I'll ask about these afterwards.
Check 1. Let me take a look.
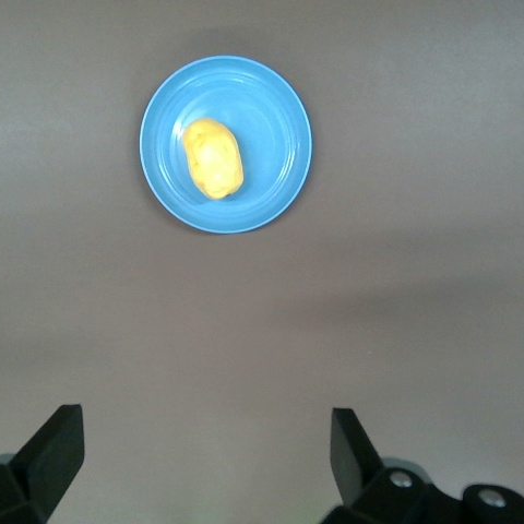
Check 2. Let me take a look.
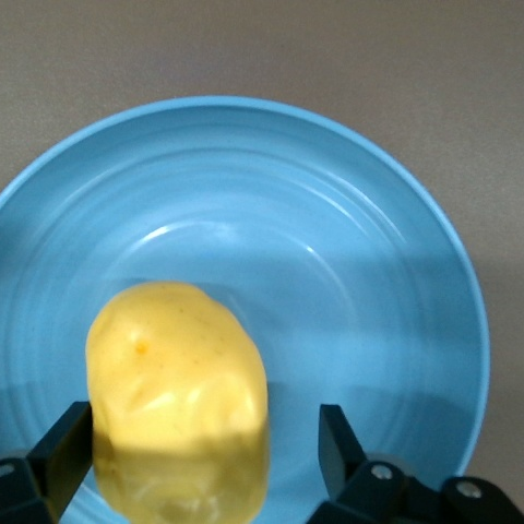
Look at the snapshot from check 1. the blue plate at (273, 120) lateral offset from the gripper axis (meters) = right by 0.06
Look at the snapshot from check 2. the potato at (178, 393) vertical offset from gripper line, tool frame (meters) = up by 0.03
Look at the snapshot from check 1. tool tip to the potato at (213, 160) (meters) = 0.35
